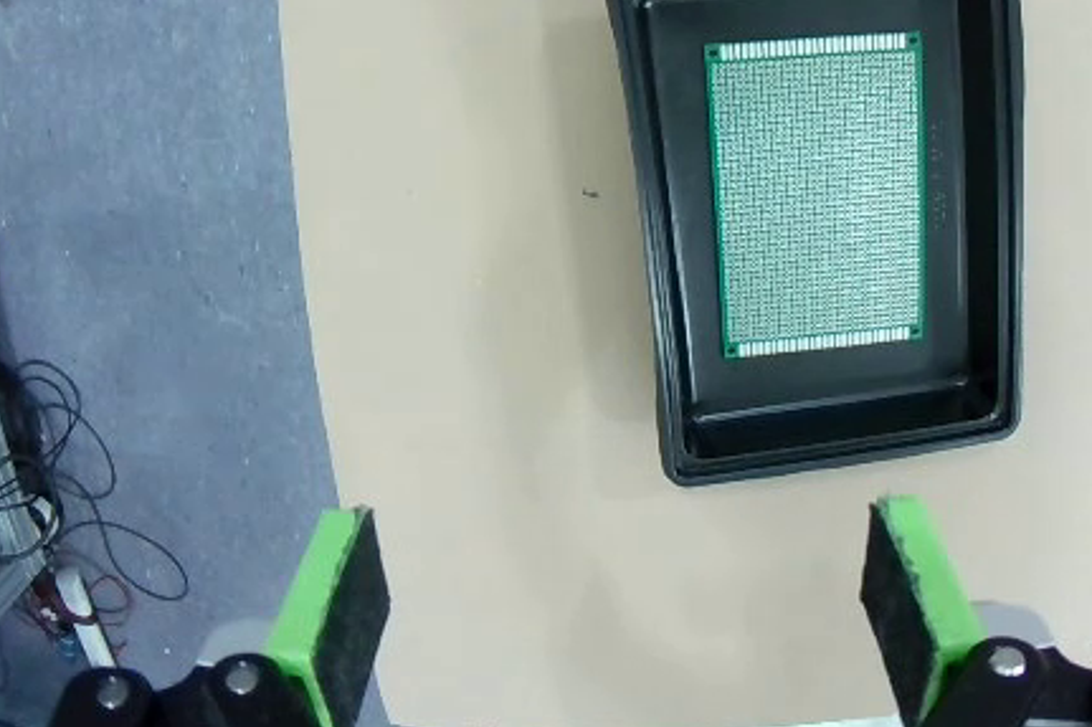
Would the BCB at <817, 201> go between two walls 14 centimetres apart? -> yes
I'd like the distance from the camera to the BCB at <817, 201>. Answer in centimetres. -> about 33.0 centimetres
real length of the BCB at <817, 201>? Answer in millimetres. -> about 118 millimetres
